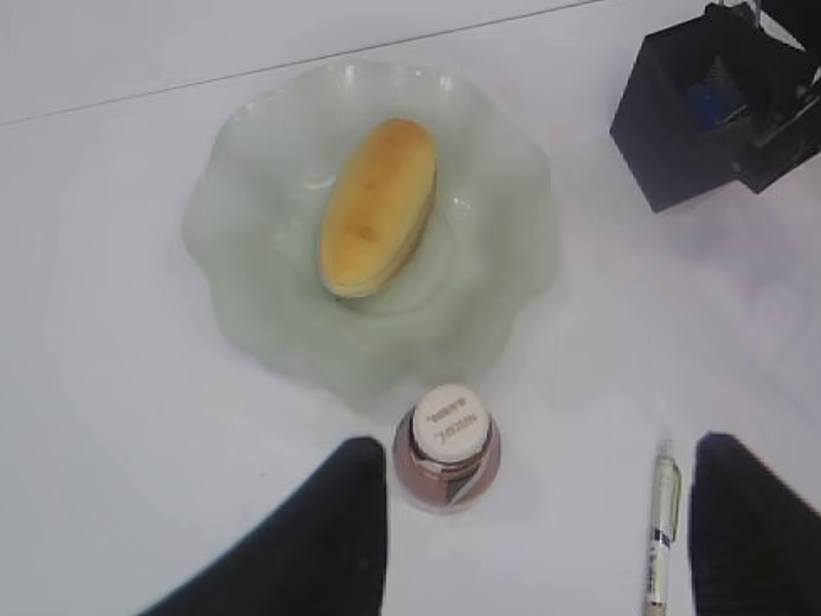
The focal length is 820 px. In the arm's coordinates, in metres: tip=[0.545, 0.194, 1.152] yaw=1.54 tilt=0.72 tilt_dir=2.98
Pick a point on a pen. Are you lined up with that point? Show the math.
Pen: at (667, 477)
Spot straight below the gripper: (455, 555)
Gap right in the picture: about 0.126 m
Gap up in the picture: about 0.045 m
Picture right, in the arm's axes = (cos(yaw), sin(yaw)) = (cos(1.54), sin(1.54)) = (0.031, 1.000)
Picture up, in the arm's axes = (-sin(yaw), cos(yaw)) = (-1.000, 0.031)
Move = gap right * picture right + gap up * picture up = 0.126 * (0.031, 1.000) + 0.045 * (-1.000, 0.031) = (-0.041, 0.127) m
New position = tip + move = (0.545, 0.194) + (-0.041, 0.127) = (0.504, 0.321) m
Distance to move = sqrt((-0.041)^2 + 0.127^2) = 0.133 m
Lined up (within 0.02 m)? 0.133 >= 0.02, so no
